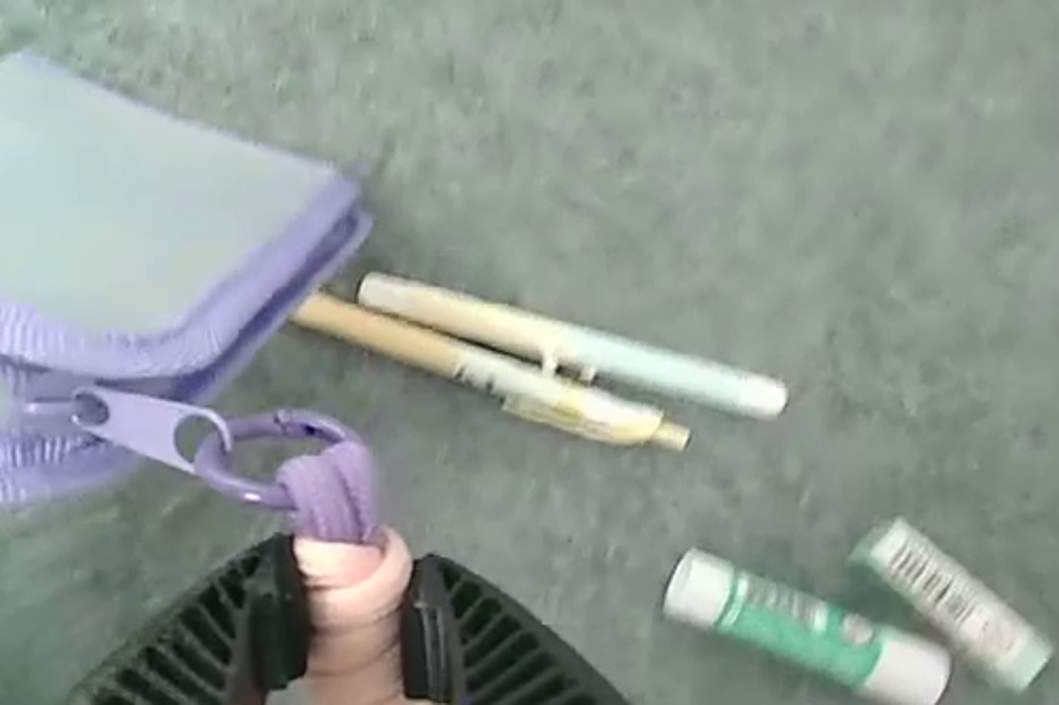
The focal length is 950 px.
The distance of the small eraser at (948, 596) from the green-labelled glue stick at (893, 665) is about 1.1 inches.
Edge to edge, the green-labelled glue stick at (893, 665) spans 0.8 inches.
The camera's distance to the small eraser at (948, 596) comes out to 11.3 inches.
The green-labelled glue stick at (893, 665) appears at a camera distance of 11.0 inches.
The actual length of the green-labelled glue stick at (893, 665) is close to 3.3 inches.
